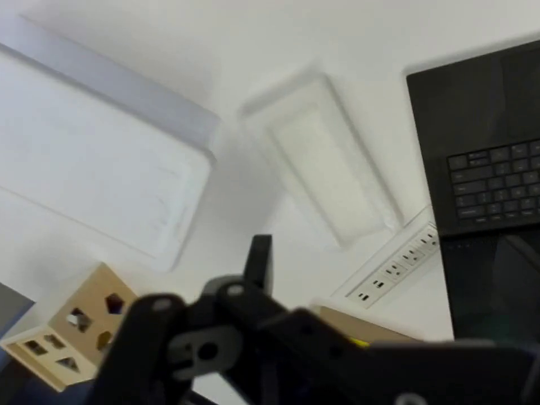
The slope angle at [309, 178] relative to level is 1 deg.
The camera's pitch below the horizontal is 52 deg.
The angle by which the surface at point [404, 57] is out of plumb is 90 deg.
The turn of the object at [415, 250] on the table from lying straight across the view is 60 deg.
